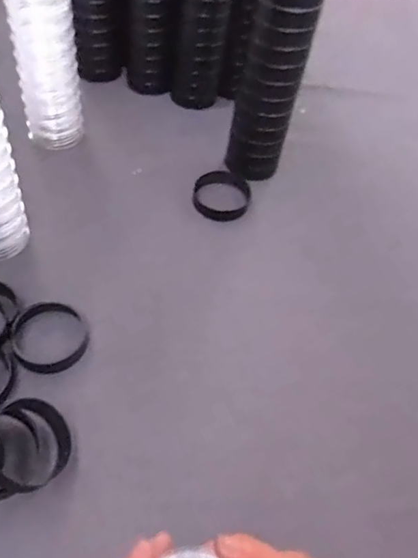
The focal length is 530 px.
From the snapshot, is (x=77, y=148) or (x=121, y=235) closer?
(x=121, y=235)

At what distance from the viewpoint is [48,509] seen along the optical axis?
41.7cm

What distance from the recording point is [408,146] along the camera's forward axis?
0.734 meters

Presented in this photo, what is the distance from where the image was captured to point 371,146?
0.720 metres

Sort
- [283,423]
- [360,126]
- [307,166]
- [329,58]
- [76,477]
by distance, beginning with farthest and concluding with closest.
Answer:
1. [329,58]
2. [360,126]
3. [307,166]
4. [283,423]
5. [76,477]

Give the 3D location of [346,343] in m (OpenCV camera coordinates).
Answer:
(0.132, 0.062, 0.528)

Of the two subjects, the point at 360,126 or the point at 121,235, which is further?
the point at 360,126

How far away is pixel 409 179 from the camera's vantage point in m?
0.682

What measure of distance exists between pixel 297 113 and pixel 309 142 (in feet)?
0.298

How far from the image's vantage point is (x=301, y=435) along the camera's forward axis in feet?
1.561

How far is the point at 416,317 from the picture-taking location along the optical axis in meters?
0.547

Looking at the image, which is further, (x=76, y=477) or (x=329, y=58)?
(x=329, y=58)

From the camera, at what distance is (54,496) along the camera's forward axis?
0.421 metres

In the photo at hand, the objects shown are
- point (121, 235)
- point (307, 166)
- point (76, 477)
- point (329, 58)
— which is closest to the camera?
point (76, 477)

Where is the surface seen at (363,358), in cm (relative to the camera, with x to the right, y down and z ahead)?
(14.6, 7.5, 52.2)

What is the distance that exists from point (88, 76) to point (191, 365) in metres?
0.484

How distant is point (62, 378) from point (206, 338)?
5.42 inches

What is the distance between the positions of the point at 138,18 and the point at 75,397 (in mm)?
491

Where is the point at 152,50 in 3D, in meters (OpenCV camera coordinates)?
(-0.076, -0.308, 0.704)

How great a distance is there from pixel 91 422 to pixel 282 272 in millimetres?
253

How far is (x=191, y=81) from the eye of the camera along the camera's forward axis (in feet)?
2.365

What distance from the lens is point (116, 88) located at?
0.761m

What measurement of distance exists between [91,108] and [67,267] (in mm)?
295
